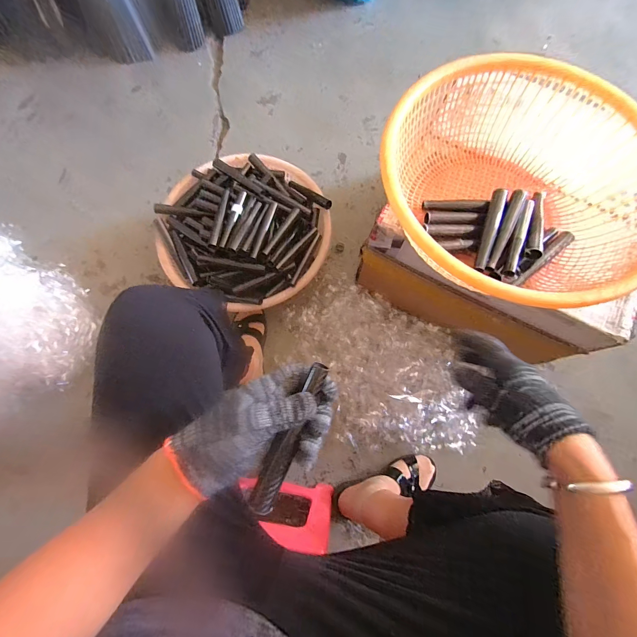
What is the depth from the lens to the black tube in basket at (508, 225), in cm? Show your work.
Edge pixels: (521, 190), (491, 270)
True span parallel to the image plane ≈ 13.7 cm
Span in pixels = √((521 − 491)² + (270 − 190)²) = 85 px
Focal length ≈ 310 px
Distance = focal length × true span / span in pixels = 310 × 13.7 / 85 = 50.0 cm
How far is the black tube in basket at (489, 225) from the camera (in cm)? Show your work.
Edge pixels: (501, 188), (479, 271)
True span parallel to the image plane ≈ 13.7 cm
Span in pixels = √((501 − 479)² + (271 − 188)²) = 86 px
Distance = focal length × true span / span in pixels = 310 × 13.7 / 86 = 49.4 cm
